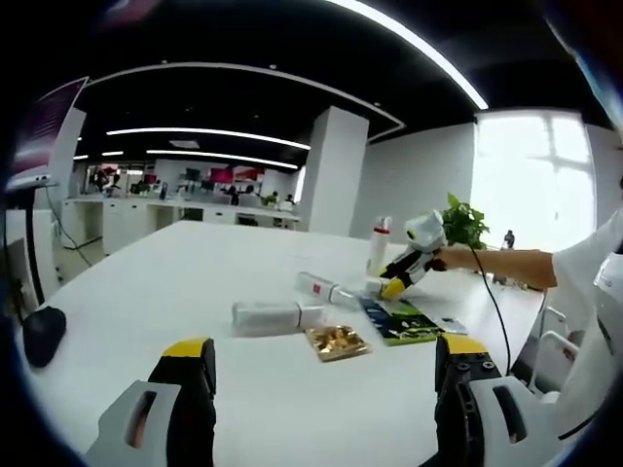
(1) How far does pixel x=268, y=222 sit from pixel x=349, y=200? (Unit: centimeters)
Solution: 157.7cm
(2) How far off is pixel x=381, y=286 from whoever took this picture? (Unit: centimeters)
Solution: 39.4cm
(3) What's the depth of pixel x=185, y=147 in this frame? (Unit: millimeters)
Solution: 4003mm
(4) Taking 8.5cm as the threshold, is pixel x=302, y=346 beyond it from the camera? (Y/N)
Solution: Y
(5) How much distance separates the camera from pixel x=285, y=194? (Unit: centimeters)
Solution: 510.5cm
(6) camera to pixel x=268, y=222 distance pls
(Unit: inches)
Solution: 146.7in
